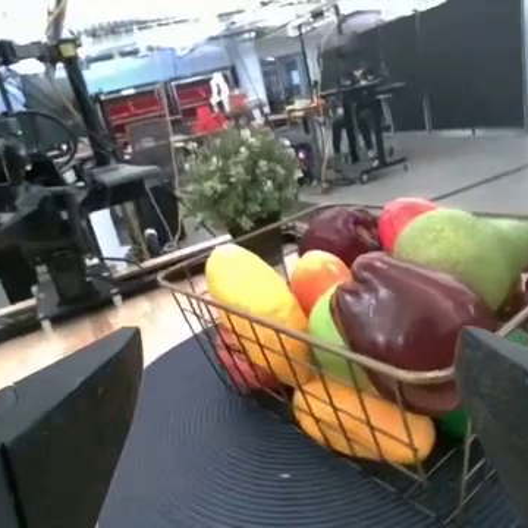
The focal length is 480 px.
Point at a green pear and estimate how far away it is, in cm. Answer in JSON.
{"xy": [451, 241], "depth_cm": 27.9}
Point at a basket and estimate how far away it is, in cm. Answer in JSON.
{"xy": [442, 483], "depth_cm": 29.1}
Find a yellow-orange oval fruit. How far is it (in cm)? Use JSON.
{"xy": [365, 434], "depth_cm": 29.0}
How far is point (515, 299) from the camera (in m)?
0.296
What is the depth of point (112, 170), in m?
1.290
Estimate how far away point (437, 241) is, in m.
0.283
